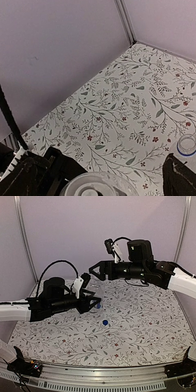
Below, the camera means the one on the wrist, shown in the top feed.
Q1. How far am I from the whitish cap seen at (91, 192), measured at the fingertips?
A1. 1.6 cm

